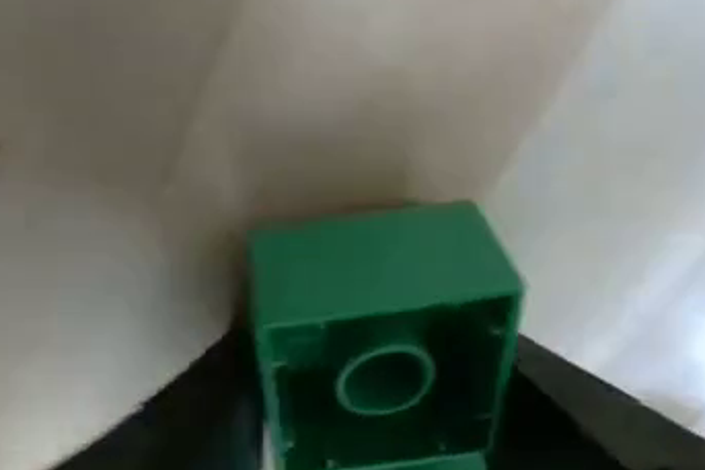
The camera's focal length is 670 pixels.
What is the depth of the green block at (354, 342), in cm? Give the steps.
Physical size ≈ 3.0 cm
Opposite edges: (257, 356), (515, 320)
Size in the image = sqrt((515 - 257)^2 + (356 - 320)^2) = 260 px
Depth = focal length * physical size / size in the image = 670 * 3.0 / 260 = 7.7 cm
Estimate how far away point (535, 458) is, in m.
0.080
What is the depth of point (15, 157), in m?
0.085
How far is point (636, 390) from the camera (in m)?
0.133
